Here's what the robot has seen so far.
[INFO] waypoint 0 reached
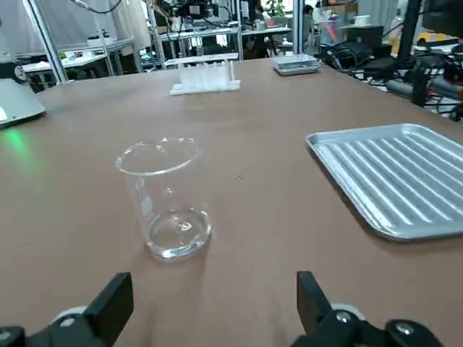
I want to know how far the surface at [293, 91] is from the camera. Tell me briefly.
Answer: It's roughly 78 cm from the lens.
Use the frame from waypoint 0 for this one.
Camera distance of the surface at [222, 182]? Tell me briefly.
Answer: Roughly 39 cm from the viewpoint.
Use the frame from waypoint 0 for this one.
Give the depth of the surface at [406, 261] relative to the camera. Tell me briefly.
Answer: Roughly 24 cm from the viewpoint.
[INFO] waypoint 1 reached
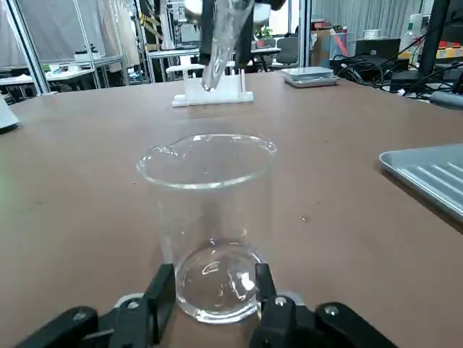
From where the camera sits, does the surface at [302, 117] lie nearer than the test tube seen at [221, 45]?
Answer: no
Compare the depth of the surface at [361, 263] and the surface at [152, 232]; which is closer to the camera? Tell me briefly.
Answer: The surface at [361, 263] is the nearer one.
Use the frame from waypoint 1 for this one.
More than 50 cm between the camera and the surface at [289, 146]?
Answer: no
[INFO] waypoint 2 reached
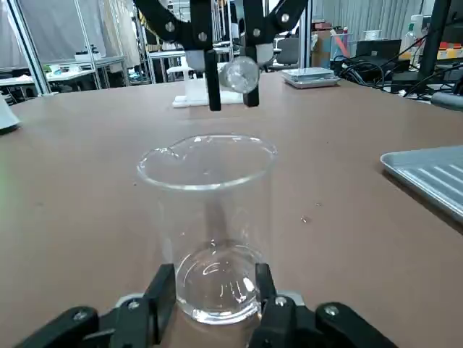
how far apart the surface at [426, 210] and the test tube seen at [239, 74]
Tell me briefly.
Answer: My estimate is 21 cm.
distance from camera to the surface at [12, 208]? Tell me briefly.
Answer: I'd say 32 cm.
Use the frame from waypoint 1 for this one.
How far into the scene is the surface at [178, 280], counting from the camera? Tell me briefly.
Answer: 18 cm or so.
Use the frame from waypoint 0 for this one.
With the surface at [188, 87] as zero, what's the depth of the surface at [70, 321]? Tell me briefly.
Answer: Looks like -78 cm.
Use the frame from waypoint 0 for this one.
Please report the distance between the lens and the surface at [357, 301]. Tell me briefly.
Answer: Somewhere near 21 cm.
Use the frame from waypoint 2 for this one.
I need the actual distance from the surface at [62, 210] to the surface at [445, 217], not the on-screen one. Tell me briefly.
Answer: That's roughly 38 cm.
